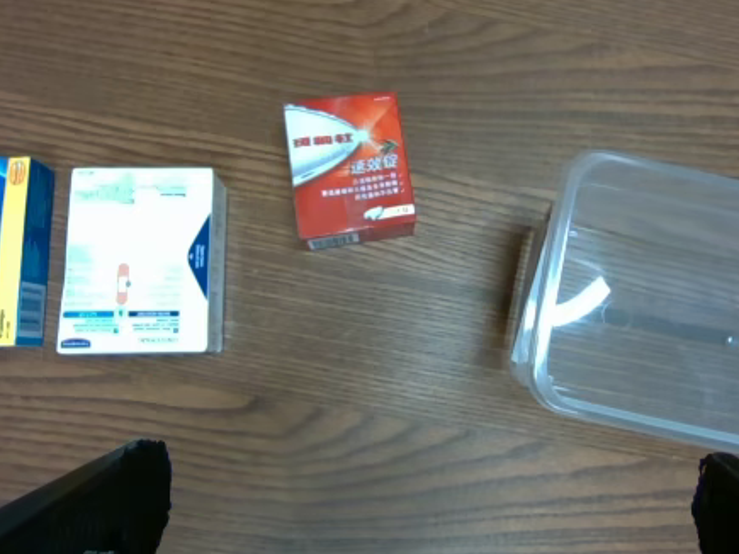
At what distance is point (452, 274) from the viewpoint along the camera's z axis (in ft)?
1.168

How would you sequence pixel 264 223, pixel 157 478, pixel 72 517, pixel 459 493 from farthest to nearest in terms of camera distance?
pixel 264 223
pixel 459 493
pixel 157 478
pixel 72 517

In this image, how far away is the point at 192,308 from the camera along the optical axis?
0.321 metres

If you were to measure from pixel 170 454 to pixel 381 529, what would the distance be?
0.439 ft

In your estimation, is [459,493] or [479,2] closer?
[459,493]

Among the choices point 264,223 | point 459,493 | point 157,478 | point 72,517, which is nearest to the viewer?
point 72,517

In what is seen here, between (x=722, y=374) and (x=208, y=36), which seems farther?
(x=208, y=36)

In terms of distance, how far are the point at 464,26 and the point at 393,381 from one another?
25.1cm

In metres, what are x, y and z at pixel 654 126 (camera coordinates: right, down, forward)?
(0.202, -0.106, 0.369)

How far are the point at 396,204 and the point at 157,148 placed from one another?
0.164 meters

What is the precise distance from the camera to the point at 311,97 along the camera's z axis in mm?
377

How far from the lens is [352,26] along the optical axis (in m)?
0.385

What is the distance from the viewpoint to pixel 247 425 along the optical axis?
13.57 inches

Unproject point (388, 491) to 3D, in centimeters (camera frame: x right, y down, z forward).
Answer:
(1.2, 13.1, 33.6)

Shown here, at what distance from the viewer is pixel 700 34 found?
38.0 centimetres

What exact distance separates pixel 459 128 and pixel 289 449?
9.25 inches

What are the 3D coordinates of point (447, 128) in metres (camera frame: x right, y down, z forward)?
(0.054, -0.101, 0.372)

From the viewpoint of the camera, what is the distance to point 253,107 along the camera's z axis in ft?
1.236

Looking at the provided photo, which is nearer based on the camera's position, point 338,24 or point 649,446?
point 649,446

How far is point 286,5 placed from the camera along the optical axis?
388 mm

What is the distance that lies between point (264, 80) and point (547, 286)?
0.791ft

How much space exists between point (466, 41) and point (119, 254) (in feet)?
0.865

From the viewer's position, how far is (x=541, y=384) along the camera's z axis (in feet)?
0.895
